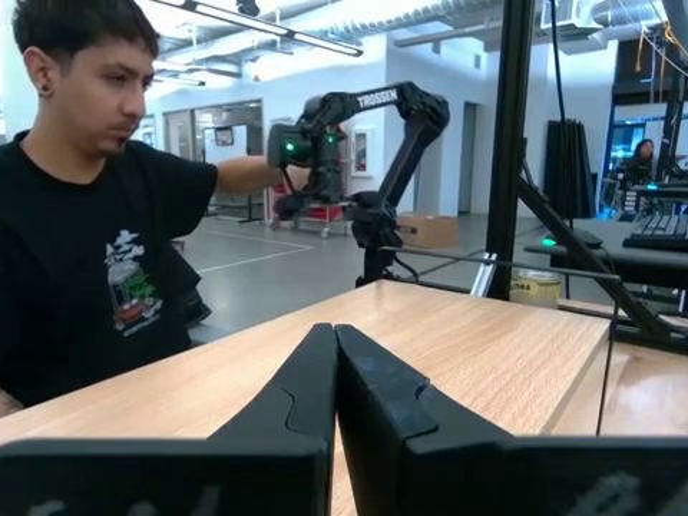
Prompt: what's the gap in depth from pixel (290, 331) to pixel (23, 347)
I need it in inches.
Response: Around 8.3 inches.

Prompt: i need the depth for the person at (55, 245)
I need it in inches.
Response: Around 21.1 inches.

Prompt: depth from camera for pixel (661, 277)
I need it in inches.
Response: Around 39.4 inches.

